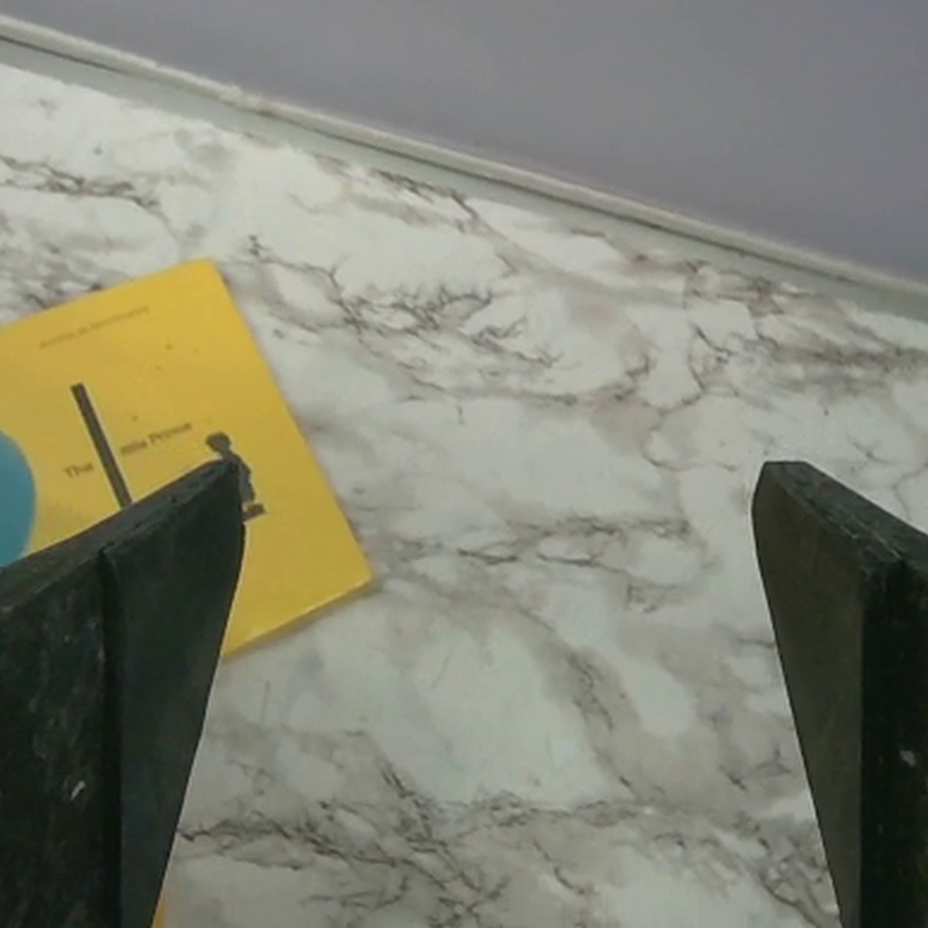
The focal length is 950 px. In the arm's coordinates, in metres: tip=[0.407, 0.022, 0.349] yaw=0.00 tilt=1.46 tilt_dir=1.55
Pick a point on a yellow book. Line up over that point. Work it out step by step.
Yellow book: at (132, 383)
Where the gripper would land: (415, 801)
Error right in the image ≈ -0.158 m
Error up in the image ≈ 0.196 m
Image right, in the arm's axes = (cos(yaw), sin(yaw)) = (cos(0.00), sin(0.00)) = (1.000, 0.000)
Image up, in the arm's axes = (-sin(yaw), cos(yaw)) = (0.000, 1.000)
Move = error right * image right + error up * image up = -0.158 * (1.000, 0.000) + 0.196 * (0.000, 1.000) = (-0.158, 0.196) m
Goal = tip + move = (0.407, 0.022) + (-0.158, 0.196) = (0.249, 0.218) m
Distance to move = sqrt((-0.158)^2 + 0.196^2) = 0.252 m
Lined up already (within 0.02 m)? 0.252 >= 0.02, so no
